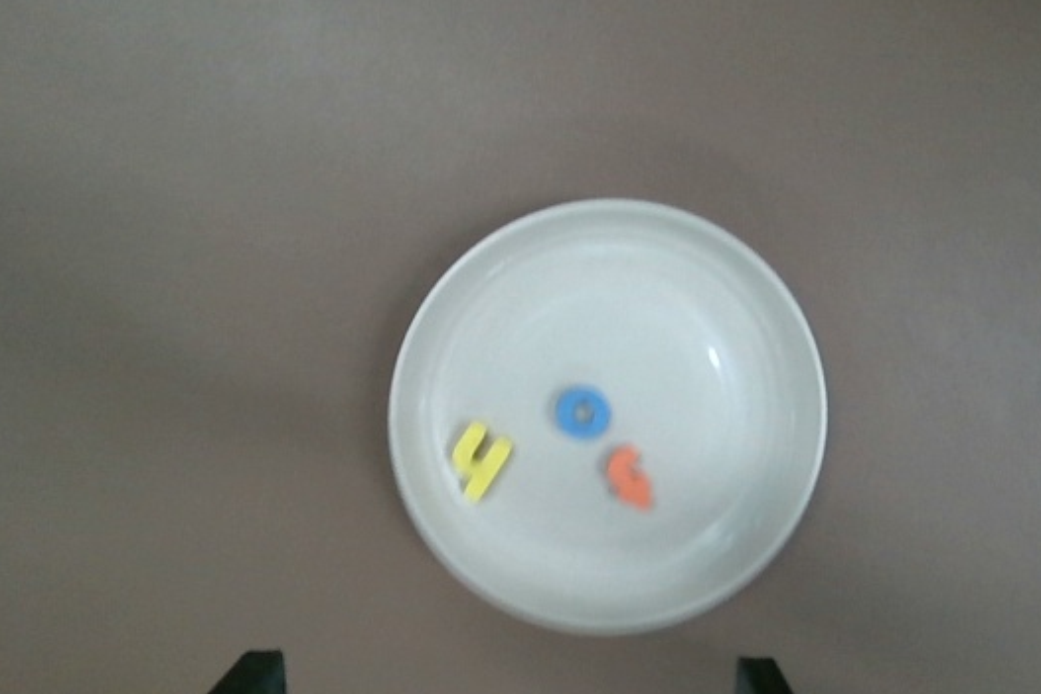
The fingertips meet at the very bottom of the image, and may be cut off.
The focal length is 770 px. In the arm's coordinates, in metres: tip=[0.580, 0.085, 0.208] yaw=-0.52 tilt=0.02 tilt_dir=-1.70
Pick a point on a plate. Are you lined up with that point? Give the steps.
Plate: pixel (609, 402)
Where the gripper would land: (537, 459)
Error right in the image ≈ 0.035 m
Error up in the image ≈ 0.028 m
Image right, in the arm's axes = (cos(yaw), sin(yaw)) = (cos(-0.52), sin(-0.52)) = (0.868, -0.497)
Image up, in the arm's axes = (-sin(yaw), cos(yaw)) = (0.497, 0.868)
Move = error right × image right + error up × image up = 0.035 × (0.868, -0.497) + 0.028 × (0.497, 0.868) = (0.044, 0.007) m
Goal = tip + move = (0.580, 0.085) + (0.044, 0.007) = (0.624, 0.092) m
Distance to move = √(0.044² + 0.007²) = 0.045 m
Lined up (within 0.02 m)? 0.045 ≥ 0.02, so no
